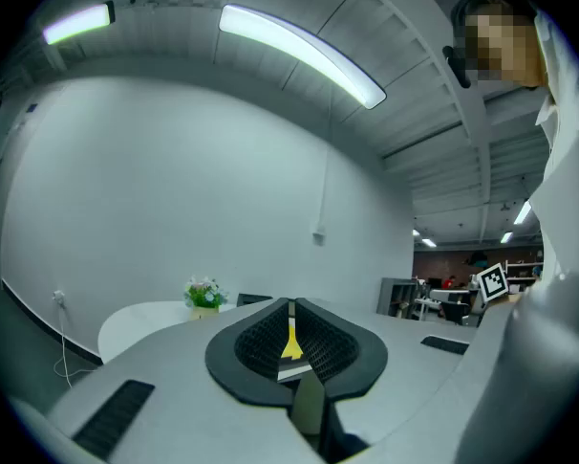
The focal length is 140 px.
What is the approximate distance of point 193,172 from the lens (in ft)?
2.266

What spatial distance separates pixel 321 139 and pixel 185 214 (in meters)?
1.213

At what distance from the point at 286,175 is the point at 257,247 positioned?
0.523m

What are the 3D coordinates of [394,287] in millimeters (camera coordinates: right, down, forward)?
(1170, 626, 1363)

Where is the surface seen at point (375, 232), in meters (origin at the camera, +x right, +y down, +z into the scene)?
(0.909, 0.013, 1.392)

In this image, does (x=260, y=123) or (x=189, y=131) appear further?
(x=260, y=123)

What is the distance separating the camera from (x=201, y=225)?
0.708 metres

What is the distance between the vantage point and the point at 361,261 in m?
1.263

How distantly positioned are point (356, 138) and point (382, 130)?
30.4 cm

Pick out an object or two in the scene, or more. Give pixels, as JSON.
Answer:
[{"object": "yellow drawer", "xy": [291, 342]}]

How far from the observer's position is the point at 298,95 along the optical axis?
3.440 feet

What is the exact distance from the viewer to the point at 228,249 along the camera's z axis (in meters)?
0.770

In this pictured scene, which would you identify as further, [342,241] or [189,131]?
[342,241]

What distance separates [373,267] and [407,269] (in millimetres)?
1006

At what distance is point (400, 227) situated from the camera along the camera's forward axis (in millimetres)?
1690

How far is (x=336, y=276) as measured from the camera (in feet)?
3.662

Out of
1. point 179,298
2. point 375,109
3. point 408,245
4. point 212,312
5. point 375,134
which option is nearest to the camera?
point 212,312

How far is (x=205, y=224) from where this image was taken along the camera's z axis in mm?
720
